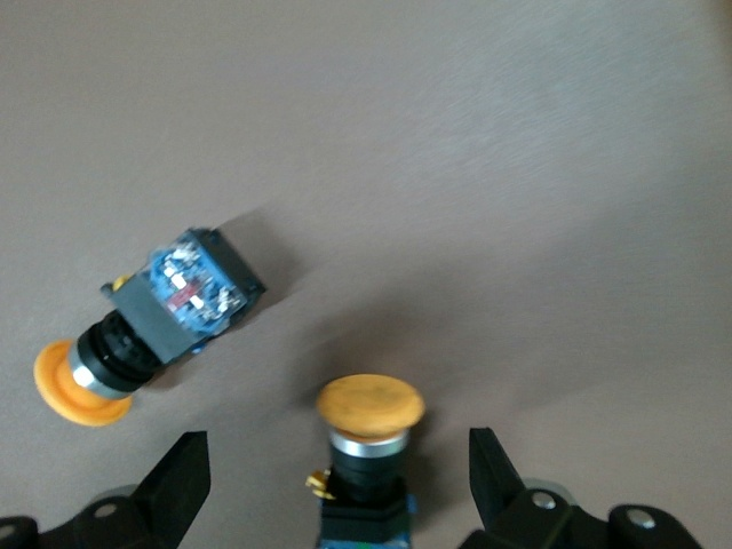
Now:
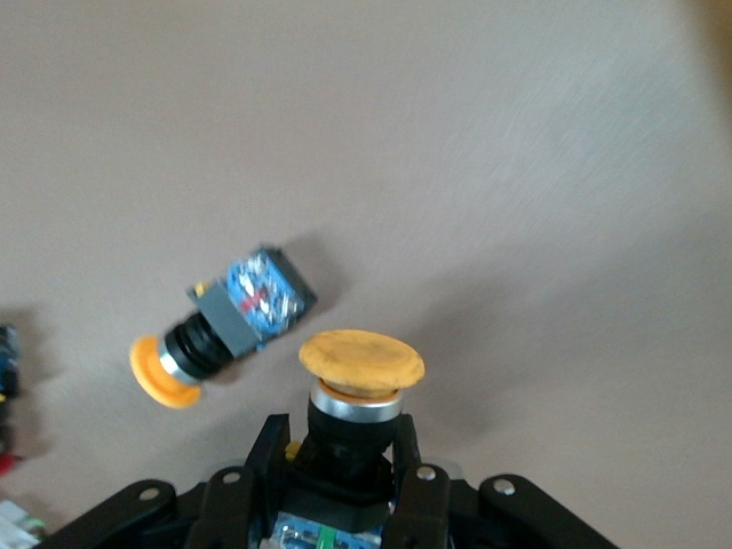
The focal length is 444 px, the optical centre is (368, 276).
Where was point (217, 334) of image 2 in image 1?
[141, 337]
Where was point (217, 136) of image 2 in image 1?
[133, 91]
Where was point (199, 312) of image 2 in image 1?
[117, 312]
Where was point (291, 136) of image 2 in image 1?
[224, 91]
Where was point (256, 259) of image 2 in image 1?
[185, 246]
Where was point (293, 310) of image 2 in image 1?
[234, 305]
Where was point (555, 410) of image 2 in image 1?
[541, 404]
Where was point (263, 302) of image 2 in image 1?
[196, 297]
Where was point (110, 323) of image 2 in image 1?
[16, 323]
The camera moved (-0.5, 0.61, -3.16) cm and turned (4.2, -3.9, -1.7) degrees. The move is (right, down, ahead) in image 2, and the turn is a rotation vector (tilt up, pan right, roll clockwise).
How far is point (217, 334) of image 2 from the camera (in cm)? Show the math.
Match in image 1: (141, 337)
Lens distortion: small
Without the rotation = (141, 337) rotated by (-4.2, 3.9, 1.7) degrees = (173, 362)
Parallax in x = 173 - 217 = -44 px
Pixels from centre = 173 - 368 = -195 px
Depth = (focal length · move right - pixels from centre · move ahead) / parallax = (444 · (-0.5) - (-195) · (-3.16)) / (-44) = (-222 - 616.2) / (-44) = -838.2 / (-44) = 19.1 cm
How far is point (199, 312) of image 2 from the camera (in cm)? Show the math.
Match in image 1: (117, 312)
Lens distortion: small
Without the rotation = (117, 312) rotated by (-4.2, 3.9, 1.7) degrees = (152, 336)
Parallax in x = 152 - 199 = -47 px
Pixels from centre = 152 - 368 = -216 px
Depth = (focal length · move right - pixels from centre · move ahead) / parallax = (444 · (-0.5) - (-216) · (-3.16)) / (-47) = (-222 - 682.56) / (-47) = -904.56 / (-47) = 19.2 cm
